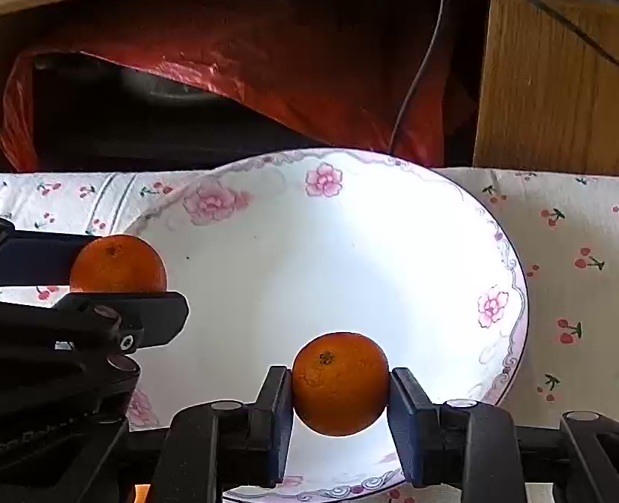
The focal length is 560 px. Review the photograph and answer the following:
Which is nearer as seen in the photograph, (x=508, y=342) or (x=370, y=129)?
(x=508, y=342)

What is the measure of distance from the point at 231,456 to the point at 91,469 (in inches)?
1.17

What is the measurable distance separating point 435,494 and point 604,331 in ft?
0.354

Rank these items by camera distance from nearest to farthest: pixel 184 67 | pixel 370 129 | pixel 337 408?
pixel 337 408 → pixel 184 67 → pixel 370 129

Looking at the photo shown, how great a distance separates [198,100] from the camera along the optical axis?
42.6cm

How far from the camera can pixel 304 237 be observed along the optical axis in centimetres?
27.7

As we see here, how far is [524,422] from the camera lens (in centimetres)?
20.0

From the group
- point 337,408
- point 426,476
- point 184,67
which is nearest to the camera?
point 426,476

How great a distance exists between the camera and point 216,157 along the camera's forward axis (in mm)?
416

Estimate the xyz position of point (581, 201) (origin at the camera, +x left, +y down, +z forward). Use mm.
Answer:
(-143, -26, 270)

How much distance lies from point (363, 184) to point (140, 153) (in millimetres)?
231

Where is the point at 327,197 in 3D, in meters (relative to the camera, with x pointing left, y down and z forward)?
(-0.009, -0.027, 0.284)

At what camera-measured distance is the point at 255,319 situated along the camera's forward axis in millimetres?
247

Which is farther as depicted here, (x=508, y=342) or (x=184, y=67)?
(x=184, y=67)

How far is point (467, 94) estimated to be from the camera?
0.433 metres

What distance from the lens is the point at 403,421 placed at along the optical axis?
11.1 centimetres

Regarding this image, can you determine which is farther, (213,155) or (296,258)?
(213,155)

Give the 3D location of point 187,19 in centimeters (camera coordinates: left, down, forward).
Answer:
(9.2, -17.2, 38.5)

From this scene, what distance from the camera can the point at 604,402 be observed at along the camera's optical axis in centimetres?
20.0

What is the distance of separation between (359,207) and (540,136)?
115mm

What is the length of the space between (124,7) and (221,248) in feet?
0.874

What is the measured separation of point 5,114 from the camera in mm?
403

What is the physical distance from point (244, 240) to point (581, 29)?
0.202 metres
